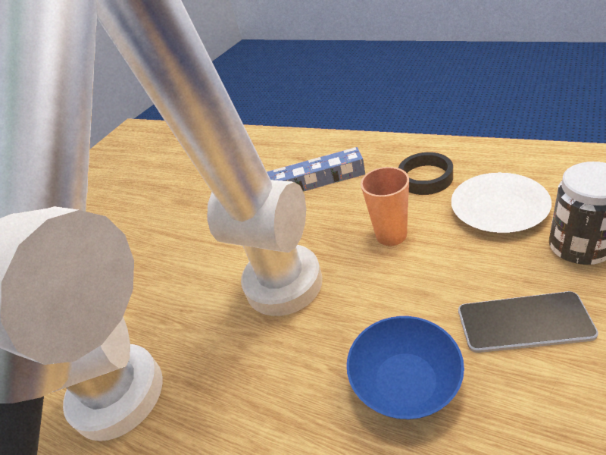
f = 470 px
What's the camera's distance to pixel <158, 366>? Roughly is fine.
roughly 0.65 m

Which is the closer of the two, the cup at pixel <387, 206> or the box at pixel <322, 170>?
the cup

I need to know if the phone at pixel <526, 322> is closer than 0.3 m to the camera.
no

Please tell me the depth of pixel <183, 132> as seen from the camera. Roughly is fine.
roughly 0.48 m

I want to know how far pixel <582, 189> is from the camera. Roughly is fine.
roughly 0.57 m

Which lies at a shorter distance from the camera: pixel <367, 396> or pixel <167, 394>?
pixel <367, 396>

